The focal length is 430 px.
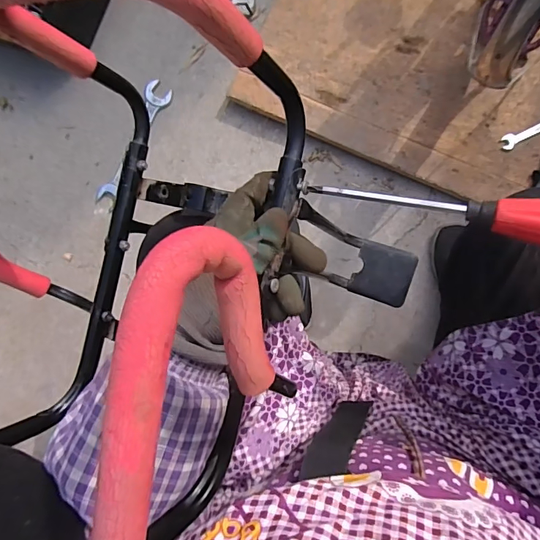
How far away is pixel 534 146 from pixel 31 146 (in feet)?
3.445

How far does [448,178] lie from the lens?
2.666 ft

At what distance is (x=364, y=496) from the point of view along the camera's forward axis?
0.235 m

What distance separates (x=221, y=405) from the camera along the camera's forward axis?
1.050 ft

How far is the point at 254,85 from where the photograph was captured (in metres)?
0.865

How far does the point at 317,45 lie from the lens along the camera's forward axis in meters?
0.869

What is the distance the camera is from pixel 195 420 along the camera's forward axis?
1.006ft

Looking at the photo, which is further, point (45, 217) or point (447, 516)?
point (45, 217)

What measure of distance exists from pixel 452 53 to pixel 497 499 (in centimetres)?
82.7

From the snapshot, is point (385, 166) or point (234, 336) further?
point (385, 166)

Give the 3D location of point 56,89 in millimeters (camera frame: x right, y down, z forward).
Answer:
(-472, -400, 957)

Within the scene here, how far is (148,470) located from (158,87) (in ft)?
3.014

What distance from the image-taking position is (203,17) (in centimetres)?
22.8

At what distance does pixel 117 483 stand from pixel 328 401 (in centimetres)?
30.0

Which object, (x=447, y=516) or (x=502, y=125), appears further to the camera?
(x=502, y=125)

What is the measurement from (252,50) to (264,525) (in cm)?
26.5

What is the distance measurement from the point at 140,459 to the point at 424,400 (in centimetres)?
36.1

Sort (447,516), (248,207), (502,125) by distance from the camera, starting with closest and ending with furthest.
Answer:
(447,516) < (248,207) < (502,125)

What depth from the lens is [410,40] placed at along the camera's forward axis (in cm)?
85.1

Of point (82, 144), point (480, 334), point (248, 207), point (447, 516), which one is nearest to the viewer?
point (447, 516)

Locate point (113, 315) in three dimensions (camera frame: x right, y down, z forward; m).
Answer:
(-0.163, 0.048, 0.449)

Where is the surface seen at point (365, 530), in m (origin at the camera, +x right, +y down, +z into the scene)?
(0.047, 0.127, 0.209)

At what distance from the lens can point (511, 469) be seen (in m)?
0.362
